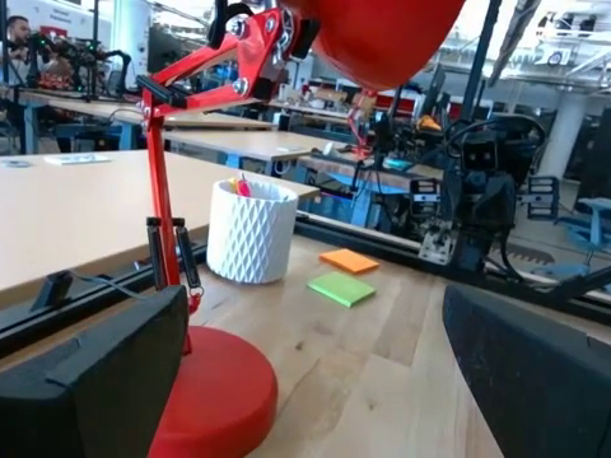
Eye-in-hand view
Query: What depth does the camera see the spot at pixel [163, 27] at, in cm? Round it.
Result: 431 cm
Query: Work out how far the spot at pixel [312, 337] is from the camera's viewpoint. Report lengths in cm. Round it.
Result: 47 cm
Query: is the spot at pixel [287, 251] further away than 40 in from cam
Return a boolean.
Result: False
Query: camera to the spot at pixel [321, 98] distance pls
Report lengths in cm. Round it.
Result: 505 cm
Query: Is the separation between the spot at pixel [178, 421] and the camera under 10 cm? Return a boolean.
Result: False
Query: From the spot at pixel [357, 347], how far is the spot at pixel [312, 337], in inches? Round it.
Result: 2 in
